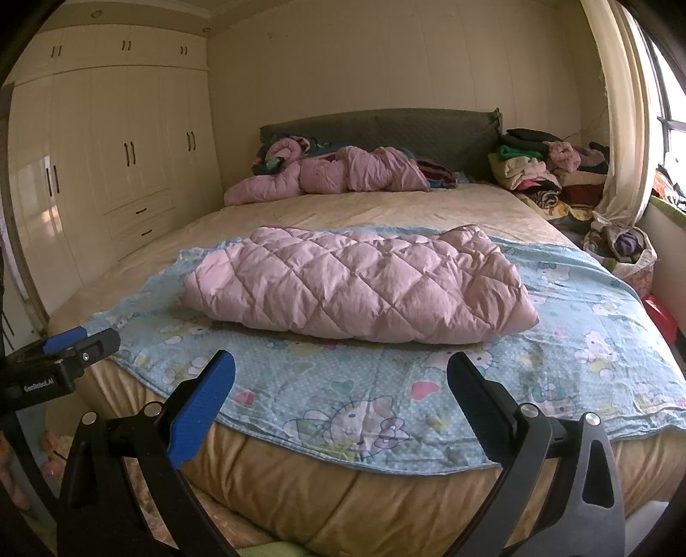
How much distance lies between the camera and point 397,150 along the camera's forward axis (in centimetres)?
143.8

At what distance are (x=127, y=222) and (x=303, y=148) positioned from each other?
5.343ft

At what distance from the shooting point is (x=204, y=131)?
234.7cm

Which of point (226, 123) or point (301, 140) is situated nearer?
point (301, 140)

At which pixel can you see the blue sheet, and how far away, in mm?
(343, 407), 280 mm

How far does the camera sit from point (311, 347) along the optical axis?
37.5cm

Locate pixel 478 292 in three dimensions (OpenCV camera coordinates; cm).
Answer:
(19.4, 1.6, 33.6)

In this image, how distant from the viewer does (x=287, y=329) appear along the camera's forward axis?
380mm

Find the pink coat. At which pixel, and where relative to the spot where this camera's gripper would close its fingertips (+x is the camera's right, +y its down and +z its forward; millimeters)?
(365,283), offset (33, -34, 239)

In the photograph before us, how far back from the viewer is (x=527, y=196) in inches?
53.13

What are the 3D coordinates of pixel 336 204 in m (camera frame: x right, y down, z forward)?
(-0.024, -0.396, 1.315)

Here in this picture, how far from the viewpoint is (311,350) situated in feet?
1.207

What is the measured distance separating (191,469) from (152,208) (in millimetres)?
2474

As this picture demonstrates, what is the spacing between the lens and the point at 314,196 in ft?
5.239

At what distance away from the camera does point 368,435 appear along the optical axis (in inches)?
9.65

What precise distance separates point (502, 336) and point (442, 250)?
0.611 feet

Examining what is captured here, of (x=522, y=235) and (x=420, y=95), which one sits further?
(x=420, y=95)

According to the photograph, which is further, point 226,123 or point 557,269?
point 226,123

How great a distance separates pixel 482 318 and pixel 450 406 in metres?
0.123
